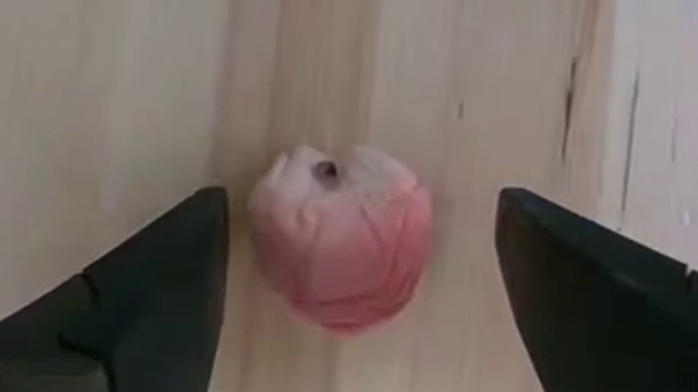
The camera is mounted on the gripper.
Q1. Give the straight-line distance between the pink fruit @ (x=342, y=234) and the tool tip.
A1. Approximately 19 millimeters.

